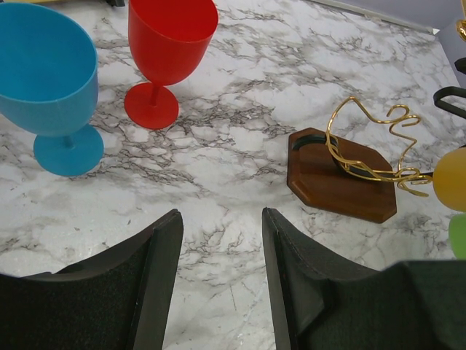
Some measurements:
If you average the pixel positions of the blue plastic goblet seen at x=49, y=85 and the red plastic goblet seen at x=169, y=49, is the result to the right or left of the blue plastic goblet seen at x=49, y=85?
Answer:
Right
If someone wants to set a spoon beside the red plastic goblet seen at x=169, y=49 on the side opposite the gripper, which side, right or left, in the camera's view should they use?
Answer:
Left
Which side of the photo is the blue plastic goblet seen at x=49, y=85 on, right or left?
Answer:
Left
